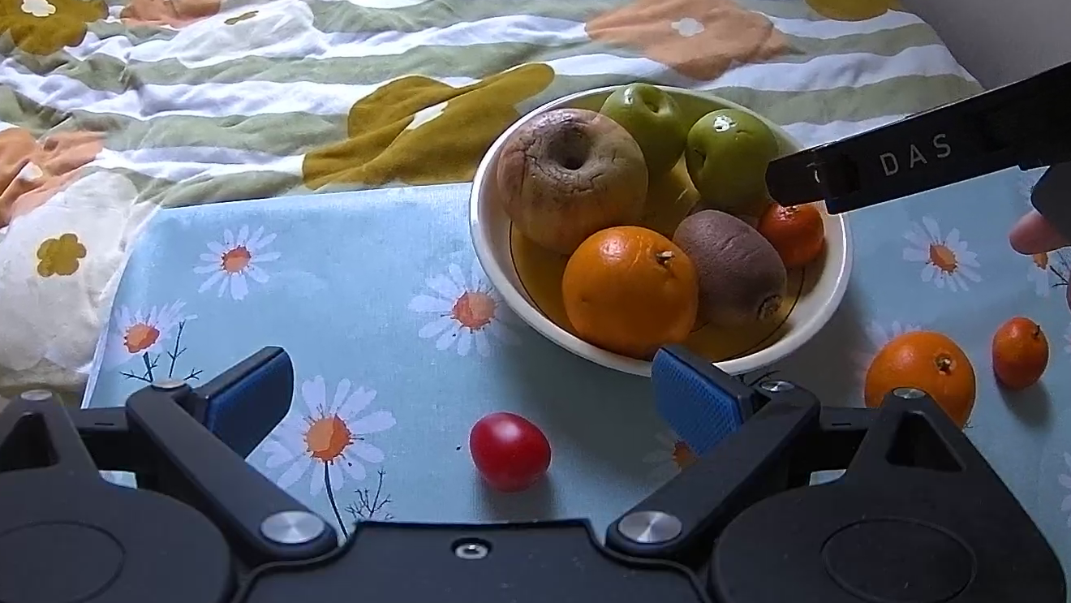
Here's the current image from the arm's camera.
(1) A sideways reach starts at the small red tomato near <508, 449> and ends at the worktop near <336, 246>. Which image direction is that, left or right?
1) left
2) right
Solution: 1
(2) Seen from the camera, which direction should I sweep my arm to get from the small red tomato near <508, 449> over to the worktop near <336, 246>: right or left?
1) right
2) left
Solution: 2
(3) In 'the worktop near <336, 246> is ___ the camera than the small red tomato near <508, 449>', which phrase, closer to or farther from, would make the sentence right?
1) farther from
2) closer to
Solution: 1
